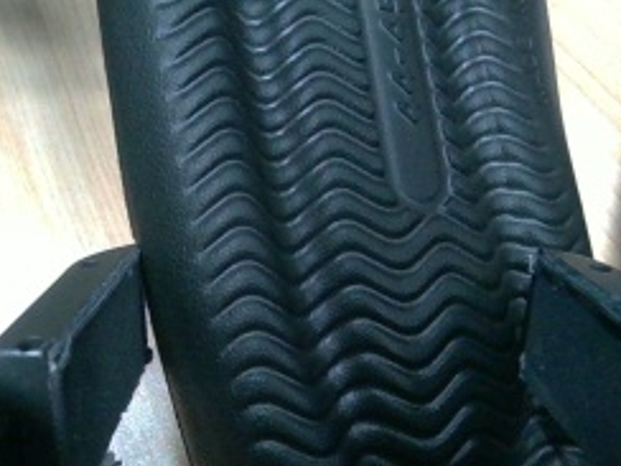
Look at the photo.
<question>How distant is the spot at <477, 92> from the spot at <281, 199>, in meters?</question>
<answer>0.044 meters</answer>
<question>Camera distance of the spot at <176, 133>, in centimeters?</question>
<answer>Estimated at 9.5 centimeters.</answer>
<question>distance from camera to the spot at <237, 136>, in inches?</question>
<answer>It's 3.7 inches away.</answer>
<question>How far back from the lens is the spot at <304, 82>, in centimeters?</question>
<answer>That's 9.9 centimeters.</answer>
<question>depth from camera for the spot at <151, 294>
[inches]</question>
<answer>Depth: 3.7 inches.</answer>
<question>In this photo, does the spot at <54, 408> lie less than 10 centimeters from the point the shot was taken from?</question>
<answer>yes</answer>
